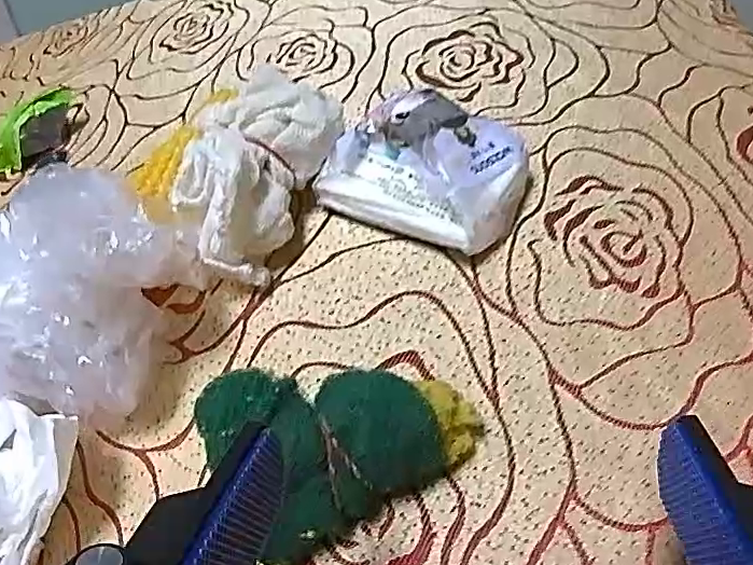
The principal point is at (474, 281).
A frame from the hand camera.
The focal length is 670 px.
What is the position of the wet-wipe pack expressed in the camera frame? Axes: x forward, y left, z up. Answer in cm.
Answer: (22.8, 1.3, 2.8)
